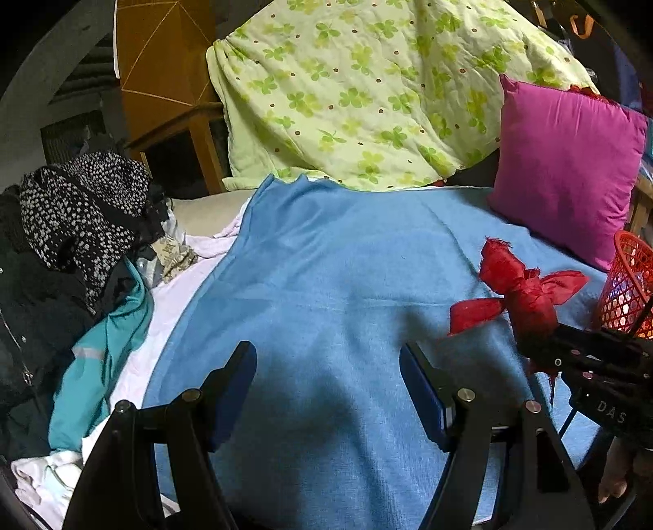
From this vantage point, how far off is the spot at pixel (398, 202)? 65 cm
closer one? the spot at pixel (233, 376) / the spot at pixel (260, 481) the spot at pixel (233, 376)
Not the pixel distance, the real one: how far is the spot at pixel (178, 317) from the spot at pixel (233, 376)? 42 cm
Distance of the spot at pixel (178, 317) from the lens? 43 cm
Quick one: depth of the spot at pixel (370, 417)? 23 cm
